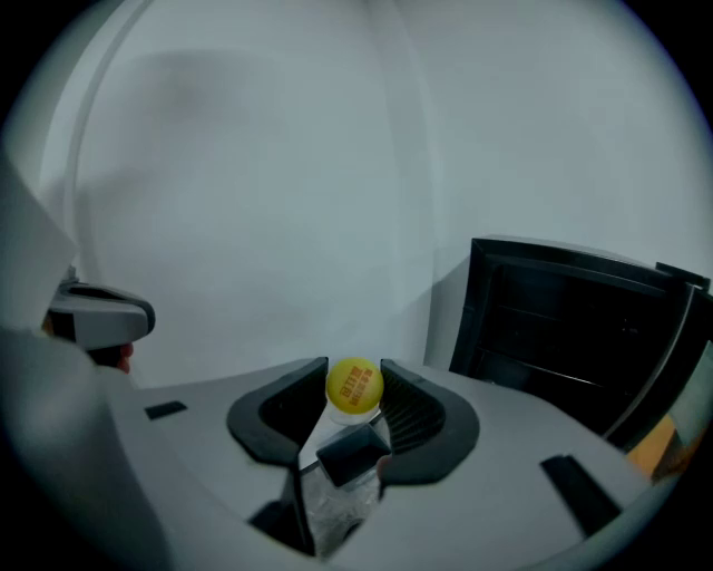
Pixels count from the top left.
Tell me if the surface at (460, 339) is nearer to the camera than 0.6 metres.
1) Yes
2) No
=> 1
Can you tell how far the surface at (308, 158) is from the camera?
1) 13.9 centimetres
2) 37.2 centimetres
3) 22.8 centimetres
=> 2
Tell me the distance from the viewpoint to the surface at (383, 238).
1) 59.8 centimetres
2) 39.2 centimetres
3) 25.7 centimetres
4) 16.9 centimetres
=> 1
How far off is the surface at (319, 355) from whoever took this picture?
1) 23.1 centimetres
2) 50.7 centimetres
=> 2
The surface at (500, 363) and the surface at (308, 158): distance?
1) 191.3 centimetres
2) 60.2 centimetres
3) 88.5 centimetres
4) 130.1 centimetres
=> 2
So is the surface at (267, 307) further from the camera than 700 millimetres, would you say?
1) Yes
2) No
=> 2
